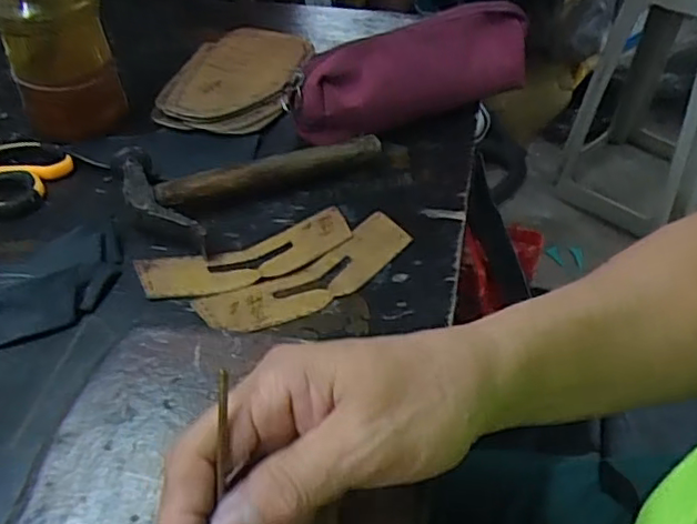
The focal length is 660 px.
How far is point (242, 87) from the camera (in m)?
0.585
